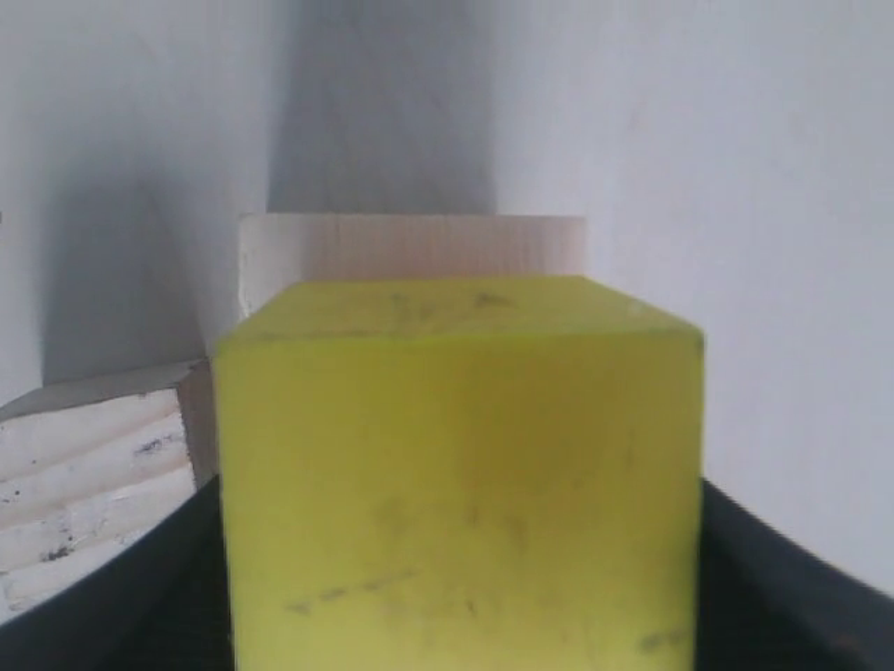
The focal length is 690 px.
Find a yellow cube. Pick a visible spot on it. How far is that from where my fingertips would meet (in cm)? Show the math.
Where the fingertips would meet: pixel (453, 501), depth: about 12.0 cm
Yellow cube: pixel (461, 460), depth: about 7.8 cm
Ahead = object depth - fingertip depth = 7.8 - 12.0 = -4.2 cm
Right of the fingertips: about 0.0 cm
Down from the fingertips: about -1.6 cm
Total distance = sqrt(ahead^2 + right^2 + down^2) = sqrt((-4.2)^2 + 0.0^2 + (-1.6)^2) = 4.5 cm
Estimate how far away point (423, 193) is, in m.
0.232
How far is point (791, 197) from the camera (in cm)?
25.5
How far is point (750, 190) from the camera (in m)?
0.252
